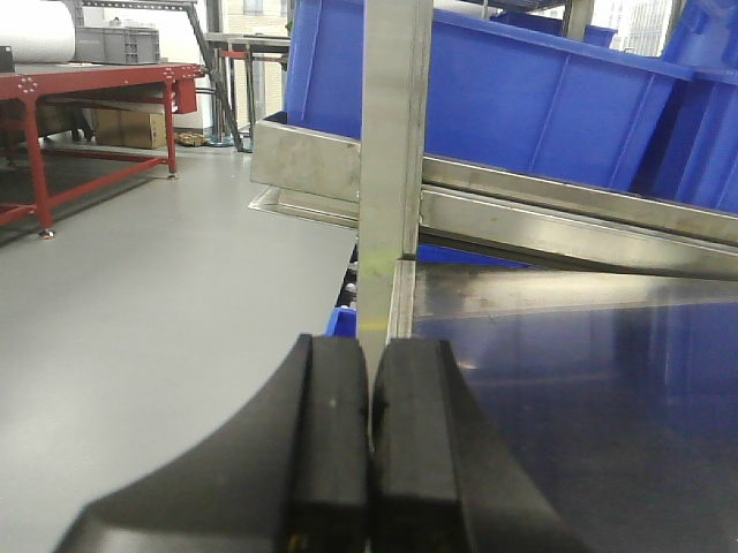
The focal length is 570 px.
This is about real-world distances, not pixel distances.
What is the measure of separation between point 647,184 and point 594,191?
0.164 metres

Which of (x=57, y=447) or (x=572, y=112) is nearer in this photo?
(x=572, y=112)

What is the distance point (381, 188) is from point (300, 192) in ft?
0.359

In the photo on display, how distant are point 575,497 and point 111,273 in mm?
2140

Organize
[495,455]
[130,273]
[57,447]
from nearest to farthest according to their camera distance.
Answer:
1. [495,455]
2. [57,447]
3. [130,273]

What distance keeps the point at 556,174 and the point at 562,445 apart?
43.9 cm

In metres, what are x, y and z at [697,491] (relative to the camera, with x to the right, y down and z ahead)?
(0.184, 0.129, 0.307)

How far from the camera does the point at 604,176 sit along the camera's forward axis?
70.1 centimetres

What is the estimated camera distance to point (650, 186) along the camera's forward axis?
2.396 feet

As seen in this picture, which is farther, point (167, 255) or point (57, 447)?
point (167, 255)

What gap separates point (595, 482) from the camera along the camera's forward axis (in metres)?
0.311

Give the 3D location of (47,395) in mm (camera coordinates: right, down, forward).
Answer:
(-818, 385, 1524)

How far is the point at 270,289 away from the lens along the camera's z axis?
2198 mm

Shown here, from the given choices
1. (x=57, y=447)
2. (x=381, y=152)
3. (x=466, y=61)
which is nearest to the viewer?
(x=381, y=152)

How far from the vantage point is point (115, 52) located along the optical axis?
3.410 m

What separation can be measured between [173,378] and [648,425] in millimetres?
1451

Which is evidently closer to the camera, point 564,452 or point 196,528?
point 196,528

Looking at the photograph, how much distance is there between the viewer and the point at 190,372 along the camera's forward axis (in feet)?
5.361

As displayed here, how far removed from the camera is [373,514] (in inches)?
2.99

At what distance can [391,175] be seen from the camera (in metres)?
0.588

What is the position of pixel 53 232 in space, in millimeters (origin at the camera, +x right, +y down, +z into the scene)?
(-1364, -86, 2590)

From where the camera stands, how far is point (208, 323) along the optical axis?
1911mm

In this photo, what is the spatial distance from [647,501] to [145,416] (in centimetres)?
136.8
